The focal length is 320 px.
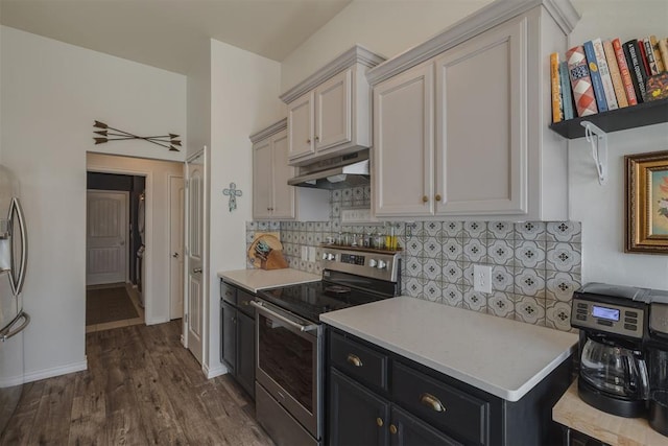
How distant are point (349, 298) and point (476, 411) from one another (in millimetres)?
1101

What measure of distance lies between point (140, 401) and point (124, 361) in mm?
864

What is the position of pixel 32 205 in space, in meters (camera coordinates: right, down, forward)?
(-2.57, -0.15, 2.71)

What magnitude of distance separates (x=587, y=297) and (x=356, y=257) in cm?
135

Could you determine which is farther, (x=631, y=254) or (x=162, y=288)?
(x=162, y=288)

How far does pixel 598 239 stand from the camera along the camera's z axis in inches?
48.7

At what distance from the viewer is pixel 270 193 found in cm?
274

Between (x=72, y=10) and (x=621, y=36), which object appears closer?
(x=621, y=36)

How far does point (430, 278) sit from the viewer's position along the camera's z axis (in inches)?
71.6

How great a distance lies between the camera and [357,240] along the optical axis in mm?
2320

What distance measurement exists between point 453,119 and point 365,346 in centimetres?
104

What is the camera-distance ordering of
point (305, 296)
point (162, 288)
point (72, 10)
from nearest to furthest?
point (305, 296), point (72, 10), point (162, 288)

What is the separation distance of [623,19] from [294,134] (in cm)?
172

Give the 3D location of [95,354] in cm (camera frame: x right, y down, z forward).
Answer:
(-241, 133, 322)

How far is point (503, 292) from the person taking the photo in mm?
1504

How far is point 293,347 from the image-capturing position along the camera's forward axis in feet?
5.81

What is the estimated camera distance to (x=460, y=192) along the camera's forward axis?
1342 millimetres

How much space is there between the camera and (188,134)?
3412 millimetres

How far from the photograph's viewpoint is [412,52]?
4.93 feet

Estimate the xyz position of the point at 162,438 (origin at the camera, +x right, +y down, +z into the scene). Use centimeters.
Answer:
(-109, 136, 201)

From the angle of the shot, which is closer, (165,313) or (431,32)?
(431,32)

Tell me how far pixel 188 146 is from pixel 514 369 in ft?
11.4

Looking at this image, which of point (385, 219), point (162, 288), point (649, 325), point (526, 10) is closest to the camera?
point (649, 325)
